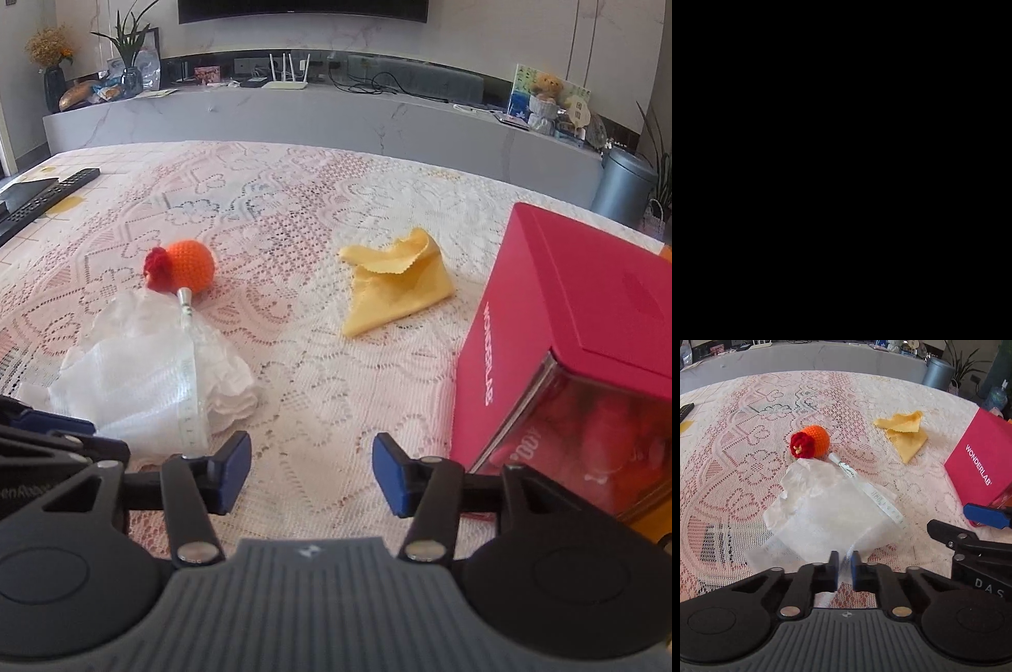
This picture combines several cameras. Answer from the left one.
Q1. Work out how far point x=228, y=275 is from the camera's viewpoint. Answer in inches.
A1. The z-distance from the camera to point x=228, y=275 is 11.8 in.

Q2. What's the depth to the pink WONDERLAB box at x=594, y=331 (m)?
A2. From the lens, the pink WONDERLAB box at x=594, y=331 is about 0.108 m away.

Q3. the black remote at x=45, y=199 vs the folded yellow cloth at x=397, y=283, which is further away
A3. In terms of distance to the camera, between the black remote at x=45, y=199 and the folded yellow cloth at x=397, y=283 the larger belongs to the black remote.

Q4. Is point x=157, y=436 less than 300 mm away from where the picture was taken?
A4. Yes.

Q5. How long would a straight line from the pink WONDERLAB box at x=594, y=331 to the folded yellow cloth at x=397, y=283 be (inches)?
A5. In the real scene, the pink WONDERLAB box at x=594, y=331 and the folded yellow cloth at x=397, y=283 are separated by 7.8 in, point to point.

